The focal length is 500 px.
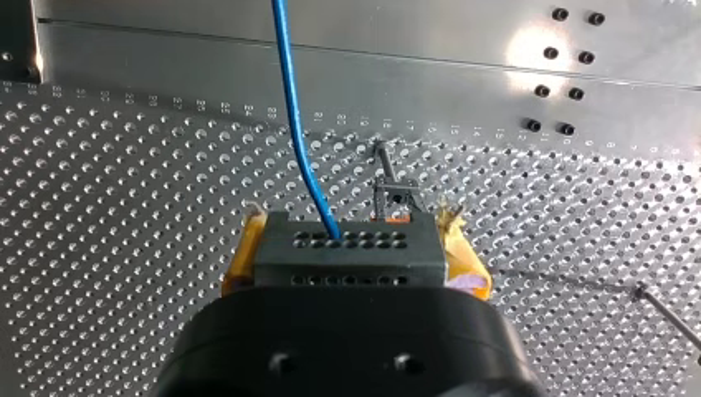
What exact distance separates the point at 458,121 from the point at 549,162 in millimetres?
96

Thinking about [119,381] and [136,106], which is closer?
[136,106]

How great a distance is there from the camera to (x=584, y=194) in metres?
0.480

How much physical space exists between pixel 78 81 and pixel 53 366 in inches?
12.64

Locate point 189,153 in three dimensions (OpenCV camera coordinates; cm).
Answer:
(-15.2, -5.5, 46.5)

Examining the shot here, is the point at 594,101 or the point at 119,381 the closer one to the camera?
the point at 594,101

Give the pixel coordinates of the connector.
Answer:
[344,252]

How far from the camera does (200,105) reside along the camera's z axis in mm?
449

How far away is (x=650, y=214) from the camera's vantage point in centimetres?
48.7

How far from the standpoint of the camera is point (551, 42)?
430mm

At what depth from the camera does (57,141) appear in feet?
1.510

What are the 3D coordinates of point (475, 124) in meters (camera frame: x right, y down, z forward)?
(0.112, -0.080, 0.455)

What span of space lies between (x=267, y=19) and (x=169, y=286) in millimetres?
284

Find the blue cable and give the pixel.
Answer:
(295, 124)

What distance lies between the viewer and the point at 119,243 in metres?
0.499

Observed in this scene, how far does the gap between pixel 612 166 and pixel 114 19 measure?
1.516 ft

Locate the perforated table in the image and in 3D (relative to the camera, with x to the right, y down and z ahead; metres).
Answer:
(124, 248), at (-0.228, 0.037, 0.501)

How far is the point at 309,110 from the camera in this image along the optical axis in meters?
0.451

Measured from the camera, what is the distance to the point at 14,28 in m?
0.423
